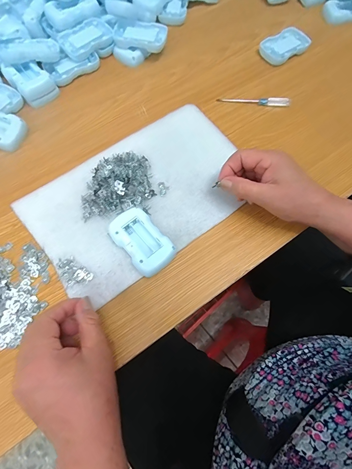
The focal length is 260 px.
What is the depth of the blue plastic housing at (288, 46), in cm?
47.4
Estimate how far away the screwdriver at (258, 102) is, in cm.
43.1
